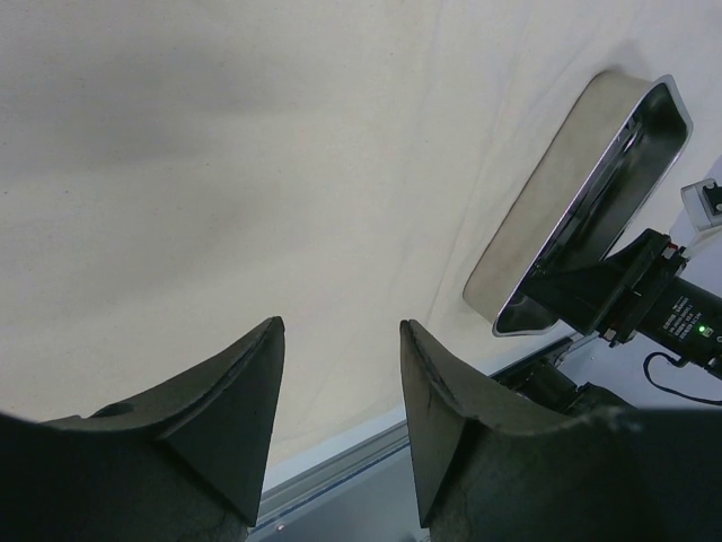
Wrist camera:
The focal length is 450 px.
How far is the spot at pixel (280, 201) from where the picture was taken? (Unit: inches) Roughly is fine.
about 9 in
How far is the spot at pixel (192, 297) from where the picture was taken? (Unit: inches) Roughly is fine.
about 9 in
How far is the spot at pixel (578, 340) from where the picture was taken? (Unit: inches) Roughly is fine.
about 30 in
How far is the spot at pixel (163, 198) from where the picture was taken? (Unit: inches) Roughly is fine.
about 8 in
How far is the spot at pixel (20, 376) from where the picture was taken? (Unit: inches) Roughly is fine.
about 8 in
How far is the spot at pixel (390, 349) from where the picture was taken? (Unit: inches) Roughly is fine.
about 15 in
